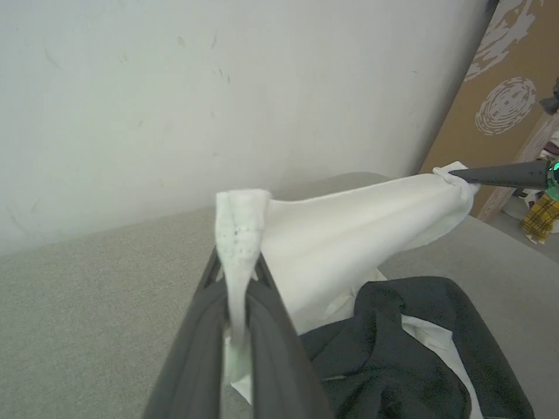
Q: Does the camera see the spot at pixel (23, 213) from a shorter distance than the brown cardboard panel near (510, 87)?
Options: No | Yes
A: Yes
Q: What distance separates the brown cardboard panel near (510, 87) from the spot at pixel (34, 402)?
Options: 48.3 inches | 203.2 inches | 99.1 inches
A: 48.3 inches
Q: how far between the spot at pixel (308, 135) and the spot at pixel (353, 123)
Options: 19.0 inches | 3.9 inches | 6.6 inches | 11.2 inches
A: 6.6 inches
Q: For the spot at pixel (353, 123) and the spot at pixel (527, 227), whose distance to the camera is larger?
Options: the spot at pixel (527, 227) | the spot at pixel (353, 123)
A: the spot at pixel (527, 227)
